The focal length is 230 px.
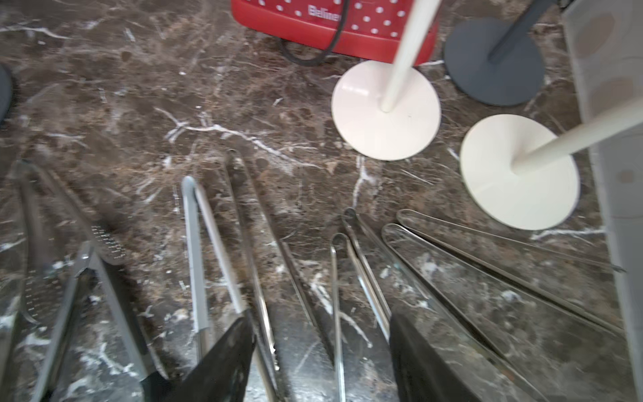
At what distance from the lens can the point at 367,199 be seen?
0.865ft

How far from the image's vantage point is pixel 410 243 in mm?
251

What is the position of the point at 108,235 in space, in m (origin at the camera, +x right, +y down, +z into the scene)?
(-0.234, 0.037, 0.248)

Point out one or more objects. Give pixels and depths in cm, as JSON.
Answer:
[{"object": "cream racks", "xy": [384, 111], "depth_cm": 28.9}]

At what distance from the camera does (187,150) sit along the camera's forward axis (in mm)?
275

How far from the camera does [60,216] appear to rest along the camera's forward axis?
25.4 centimetres

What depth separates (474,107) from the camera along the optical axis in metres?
0.30

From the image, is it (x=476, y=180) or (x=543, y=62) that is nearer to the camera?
(x=476, y=180)

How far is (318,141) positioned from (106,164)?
25.6 cm

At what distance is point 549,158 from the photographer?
232 millimetres

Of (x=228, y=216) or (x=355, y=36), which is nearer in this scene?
(x=228, y=216)

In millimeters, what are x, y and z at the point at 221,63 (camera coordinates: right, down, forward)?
(-135, -174, 308)

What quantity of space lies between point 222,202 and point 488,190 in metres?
0.31

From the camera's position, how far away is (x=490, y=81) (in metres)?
0.30

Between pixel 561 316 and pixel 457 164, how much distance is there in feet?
0.59

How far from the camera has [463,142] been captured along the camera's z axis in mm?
280

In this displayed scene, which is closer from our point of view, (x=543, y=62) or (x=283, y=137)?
(x=283, y=137)
